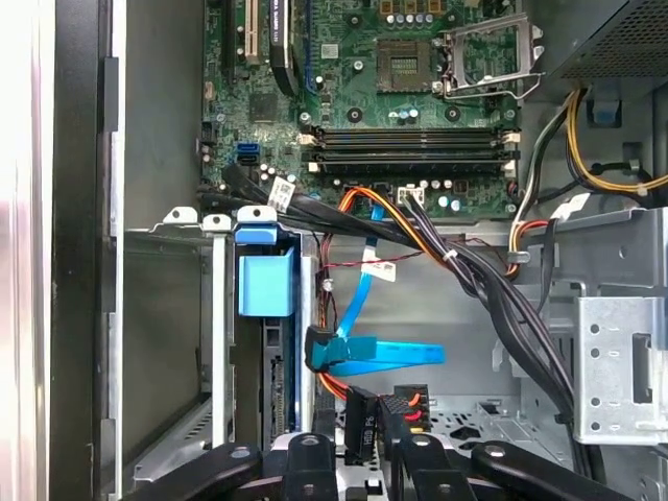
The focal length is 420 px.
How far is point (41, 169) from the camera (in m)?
0.353
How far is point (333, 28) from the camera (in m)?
0.324
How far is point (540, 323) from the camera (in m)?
0.228
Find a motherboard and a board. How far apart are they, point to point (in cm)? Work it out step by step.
Motherboard: pixel (324, 89), depth ≈ 32.3 cm
Board: pixel (347, 33), depth ≈ 32.3 cm
Difference across the image ≈ 4.8 cm
Depth difference = 32.3 - 32.3 = 0.0 cm
Straight-line distance = √(difference across the image² + depth difference²) = √(4.8² + 0.0²) = 4.8 cm
